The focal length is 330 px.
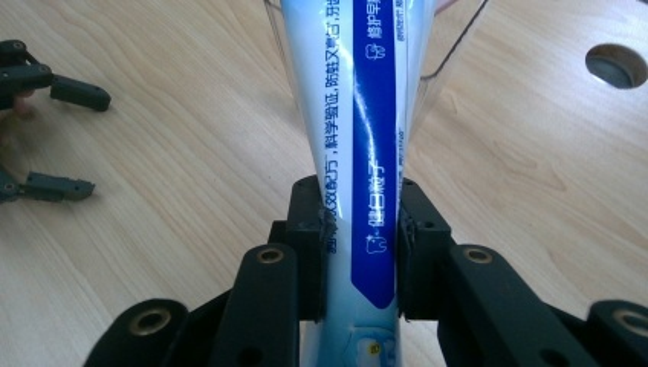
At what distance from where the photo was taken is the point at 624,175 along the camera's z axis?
0.25m

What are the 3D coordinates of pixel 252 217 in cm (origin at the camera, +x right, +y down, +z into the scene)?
(-5.3, 2.6, 25.2)

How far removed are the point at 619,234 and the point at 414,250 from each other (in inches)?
9.81

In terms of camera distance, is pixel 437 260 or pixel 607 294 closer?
pixel 437 260

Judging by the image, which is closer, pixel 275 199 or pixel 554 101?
pixel 275 199

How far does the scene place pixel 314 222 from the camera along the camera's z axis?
0.08 m

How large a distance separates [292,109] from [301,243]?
225 mm

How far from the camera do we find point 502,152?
0.857 ft

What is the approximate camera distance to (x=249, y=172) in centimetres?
26.6

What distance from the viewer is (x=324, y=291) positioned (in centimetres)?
8.1

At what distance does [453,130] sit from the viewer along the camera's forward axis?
0.887ft

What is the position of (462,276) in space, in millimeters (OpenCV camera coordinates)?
(27, 18, 64)

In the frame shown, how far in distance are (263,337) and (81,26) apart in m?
0.41

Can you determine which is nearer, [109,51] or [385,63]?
[385,63]

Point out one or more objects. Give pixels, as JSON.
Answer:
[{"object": "clear plastic cup", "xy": [450, 37]}]

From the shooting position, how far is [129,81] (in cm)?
30.6

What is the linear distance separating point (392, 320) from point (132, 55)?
34.8cm

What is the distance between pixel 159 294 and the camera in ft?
0.77
